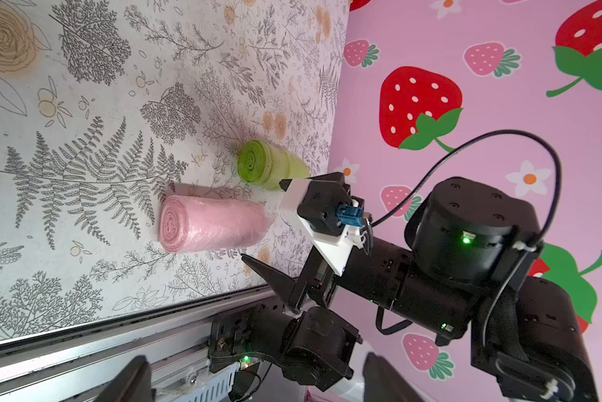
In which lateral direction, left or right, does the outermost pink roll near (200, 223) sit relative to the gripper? Left.
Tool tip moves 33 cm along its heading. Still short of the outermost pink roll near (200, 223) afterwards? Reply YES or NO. NO.
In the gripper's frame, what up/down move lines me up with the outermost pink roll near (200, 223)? 6.7 cm down.
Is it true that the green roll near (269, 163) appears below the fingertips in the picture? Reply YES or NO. NO.
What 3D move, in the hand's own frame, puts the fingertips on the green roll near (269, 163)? 0.8 cm right / 5.0 cm down / 29.3 cm forward.
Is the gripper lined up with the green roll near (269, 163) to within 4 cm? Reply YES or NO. NO.
